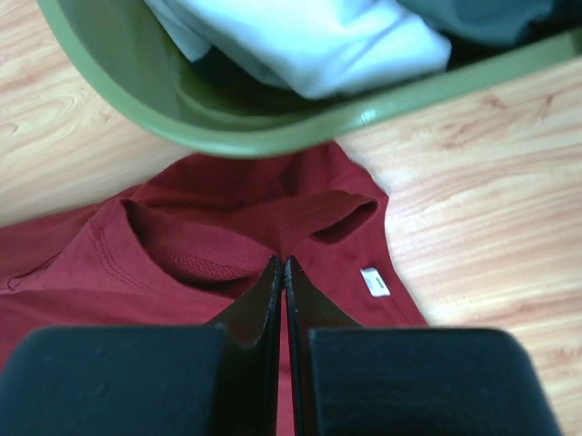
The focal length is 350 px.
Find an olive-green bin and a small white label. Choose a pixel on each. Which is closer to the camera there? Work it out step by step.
Olive-green bin: pixel (114, 40), depth ≈ 14.4 cm
Small white label: pixel (378, 290), depth ≈ 30.9 cm
Depths: 14.4 < 30.9
Closer to the camera: olive-green bin
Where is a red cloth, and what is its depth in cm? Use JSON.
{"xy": [165, 253], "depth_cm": 19.4}
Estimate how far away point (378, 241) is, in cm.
30.3
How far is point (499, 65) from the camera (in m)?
0.12
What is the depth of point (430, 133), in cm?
27.8
